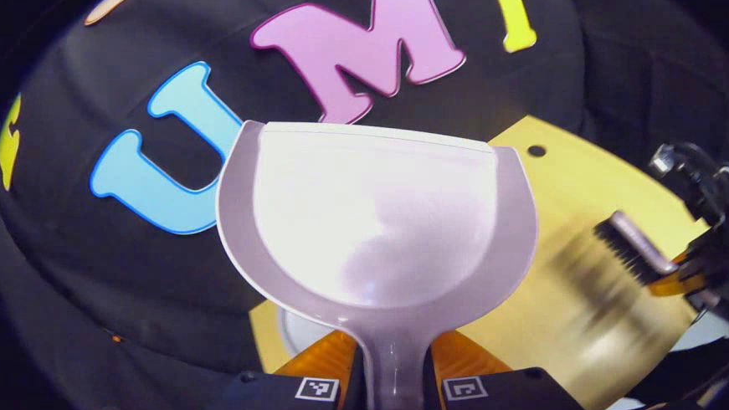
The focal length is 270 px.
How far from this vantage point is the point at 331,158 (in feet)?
0.54

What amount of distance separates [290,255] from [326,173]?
0.197ft

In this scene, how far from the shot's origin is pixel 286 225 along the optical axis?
153mm

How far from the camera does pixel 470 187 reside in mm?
164

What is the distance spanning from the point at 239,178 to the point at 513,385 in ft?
0.56

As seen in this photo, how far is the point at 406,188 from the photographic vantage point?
0.16 meters

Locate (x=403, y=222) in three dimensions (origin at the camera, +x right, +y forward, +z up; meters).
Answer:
(0.023, 0.162, -0.012)

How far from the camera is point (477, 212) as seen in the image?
161 millimetres

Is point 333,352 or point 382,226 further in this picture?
point 382,226

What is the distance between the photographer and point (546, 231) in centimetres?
34.0

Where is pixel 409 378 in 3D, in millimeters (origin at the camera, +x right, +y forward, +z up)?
(17, 88, -81)

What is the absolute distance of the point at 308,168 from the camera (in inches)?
6.39

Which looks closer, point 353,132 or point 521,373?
point 521,373

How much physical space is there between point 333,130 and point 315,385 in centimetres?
15.3

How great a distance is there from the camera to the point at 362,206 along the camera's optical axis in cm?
16.3

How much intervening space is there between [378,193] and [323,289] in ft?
0.24

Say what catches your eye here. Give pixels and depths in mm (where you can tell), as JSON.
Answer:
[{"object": "pale lilac dustpan", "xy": [375, 222], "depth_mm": 161}, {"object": "white garbage bin", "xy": [300, 334]}]
